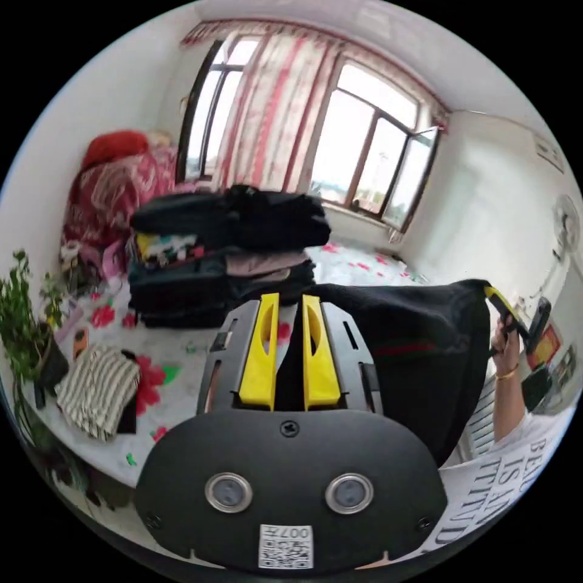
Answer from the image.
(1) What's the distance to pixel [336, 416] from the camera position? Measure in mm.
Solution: 48 mm
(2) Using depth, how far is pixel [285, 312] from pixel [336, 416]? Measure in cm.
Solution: 65 cm
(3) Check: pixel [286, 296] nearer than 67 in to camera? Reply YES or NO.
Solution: YES
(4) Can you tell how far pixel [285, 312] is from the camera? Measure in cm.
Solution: 69 cm
